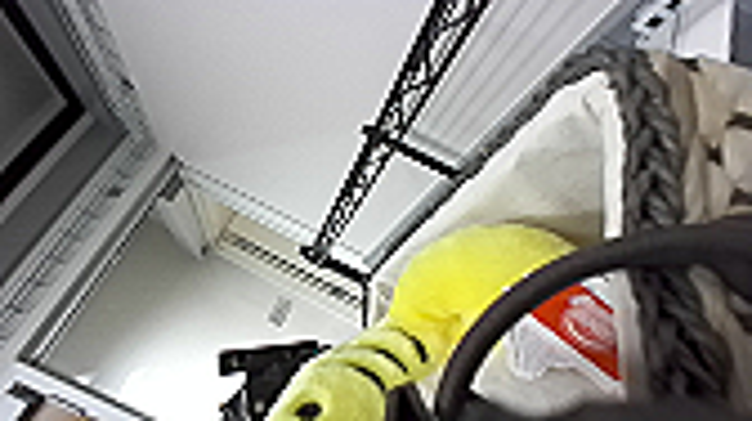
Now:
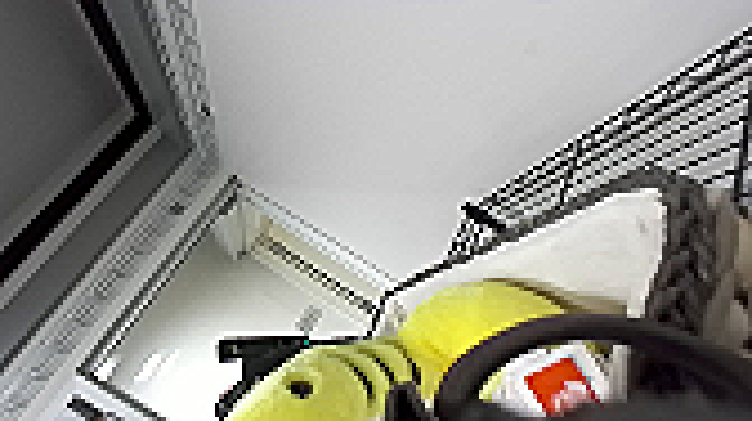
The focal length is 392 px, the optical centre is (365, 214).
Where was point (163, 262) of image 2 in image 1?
[103, 244]
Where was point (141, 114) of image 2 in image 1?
[70, 101]
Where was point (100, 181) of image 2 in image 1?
[34, 168]
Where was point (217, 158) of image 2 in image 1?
[152, 139]
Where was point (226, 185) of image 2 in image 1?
[165, 167]
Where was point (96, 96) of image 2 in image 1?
[20, 83]
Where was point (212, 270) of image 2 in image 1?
[177, 272]
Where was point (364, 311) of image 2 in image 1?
[336, 297]
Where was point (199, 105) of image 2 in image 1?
[118, 78]
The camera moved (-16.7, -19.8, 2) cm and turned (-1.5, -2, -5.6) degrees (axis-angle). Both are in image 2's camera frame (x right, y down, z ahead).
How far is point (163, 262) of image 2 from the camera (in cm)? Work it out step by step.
In image 1: (103, 244)
Lens distortion: small
Without the rotation = (103, 244) rotated by (1.5, 2, 5.6) degrees = (121, 209)
Shift in y = 209 - 262 = -53 px
Pixels from centre = 209 - 214 = -5 px
Depth = (focal length · move down - pixels from centre · move ahead) / shift = (392 · (-19.8) - (-5) · 2) / (-53) = (-7761.6 - (-10)) / (-53) = -7751.6 / (-53) = 146.3 cm
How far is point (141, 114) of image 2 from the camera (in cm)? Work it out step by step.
In image 1: (70, 101)
Lens distortion: small
Without the rotation = (70, 101) rotated by (1.5, 2, 5.6) degrees = (101, 66)
Shift in y = 66 - 114 = -48 px
Pixels from centre = 66 - 214 = -148 px
Depth = (focal length · move down - pixels from centre · move ahead) / shift = (392 · (-19.8) - (-148) · 2) / (-48) = (-7761.6 - (-296)) / (-48) = -7465.6 / (-48) = 155.5 cm
